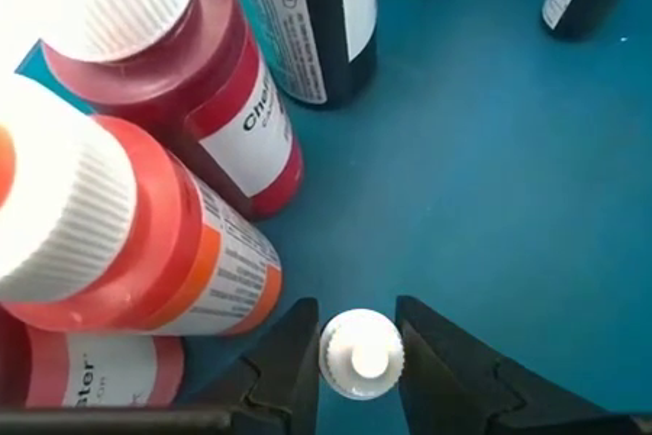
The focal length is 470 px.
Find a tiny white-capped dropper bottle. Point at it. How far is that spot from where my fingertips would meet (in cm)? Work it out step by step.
Where the fingertips would meet: at (362, 321), depth: about 11.0 cm
Tiny white-capped dropper bottle: at (362, 357), depth: about 9.0 cm
Forward = object depth - fingertip depth = 9.0 - 11.0 = -2.0 cm
Right of the fingertips: about -0.2 cm
Down from the fingertips: about 0.4 cm
Straight-line distance = sqrt(forward^2 + right^2 + down^2) = sqrt((-2.0)^2 + (-0.2)^2 + 0.4^2) = 2.0 cm
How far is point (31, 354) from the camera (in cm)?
7.3
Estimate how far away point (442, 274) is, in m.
0.139
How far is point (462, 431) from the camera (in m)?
0.067
